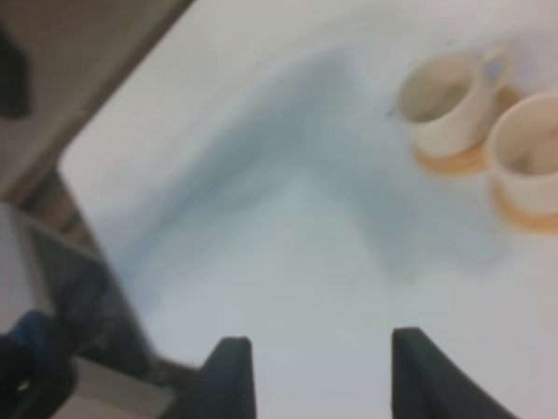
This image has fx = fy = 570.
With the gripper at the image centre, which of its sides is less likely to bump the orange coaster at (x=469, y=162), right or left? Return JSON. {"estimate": "left"}
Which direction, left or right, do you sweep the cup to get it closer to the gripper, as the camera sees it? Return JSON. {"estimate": "left"}
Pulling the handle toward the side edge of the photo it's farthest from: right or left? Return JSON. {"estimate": "left"}
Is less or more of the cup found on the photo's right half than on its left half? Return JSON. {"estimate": "more"}
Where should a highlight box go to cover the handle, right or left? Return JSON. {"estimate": "right"}
